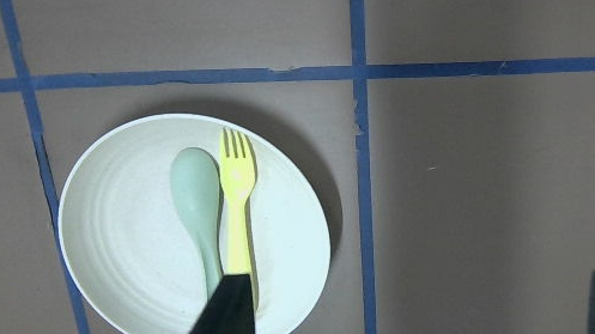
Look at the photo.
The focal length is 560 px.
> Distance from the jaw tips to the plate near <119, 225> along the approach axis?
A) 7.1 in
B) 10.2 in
B) 10.2 in
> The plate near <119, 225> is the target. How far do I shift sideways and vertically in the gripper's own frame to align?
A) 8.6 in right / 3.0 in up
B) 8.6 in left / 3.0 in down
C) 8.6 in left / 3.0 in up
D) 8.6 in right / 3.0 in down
B) 8.6 in left / 3.0 in down
